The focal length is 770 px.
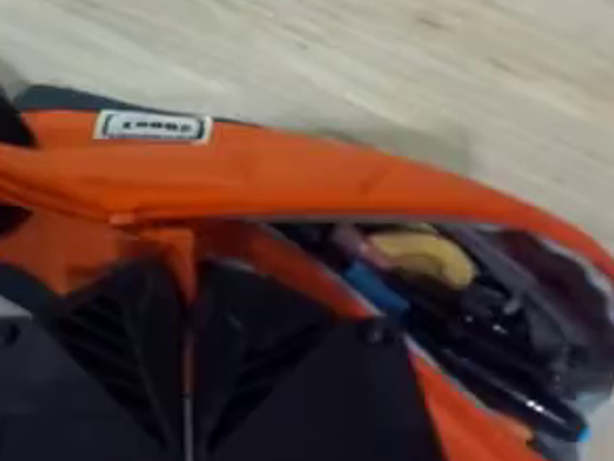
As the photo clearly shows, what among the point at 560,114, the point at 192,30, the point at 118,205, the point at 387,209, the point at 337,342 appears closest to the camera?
the point at 337,342

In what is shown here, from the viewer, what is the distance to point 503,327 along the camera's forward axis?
26.9 centimetres

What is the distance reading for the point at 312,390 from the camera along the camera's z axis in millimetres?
154

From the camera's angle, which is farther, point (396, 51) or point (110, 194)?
point (396, 51)

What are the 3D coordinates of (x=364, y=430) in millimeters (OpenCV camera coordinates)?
(10, 36, 143)

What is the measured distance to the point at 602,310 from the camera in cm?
24.8

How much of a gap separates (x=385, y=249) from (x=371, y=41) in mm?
89

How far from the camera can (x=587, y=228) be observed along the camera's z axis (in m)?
0.31

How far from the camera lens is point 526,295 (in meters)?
0.27

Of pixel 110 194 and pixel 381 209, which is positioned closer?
pixel 110 194

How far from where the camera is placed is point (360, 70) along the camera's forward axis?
0.30 m

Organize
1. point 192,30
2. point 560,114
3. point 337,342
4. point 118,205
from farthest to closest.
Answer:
point 560,114, point 192,30, point 118,205, point 337,342

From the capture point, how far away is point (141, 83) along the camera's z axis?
0.28 metres

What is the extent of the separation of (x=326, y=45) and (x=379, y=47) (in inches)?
0.79

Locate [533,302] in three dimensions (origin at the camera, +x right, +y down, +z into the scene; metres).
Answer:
(0.073, 0.024, 0.269)

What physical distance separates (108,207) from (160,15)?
0.12m

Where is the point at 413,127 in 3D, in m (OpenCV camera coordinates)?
(0.039, -0.039, 0.302)

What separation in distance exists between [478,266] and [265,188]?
0.326 ft

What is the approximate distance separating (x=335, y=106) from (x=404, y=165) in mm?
86

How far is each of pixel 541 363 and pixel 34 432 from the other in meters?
0.18

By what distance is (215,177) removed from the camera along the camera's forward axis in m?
0.19

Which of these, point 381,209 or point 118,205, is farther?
point 381,209

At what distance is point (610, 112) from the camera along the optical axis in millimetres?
315
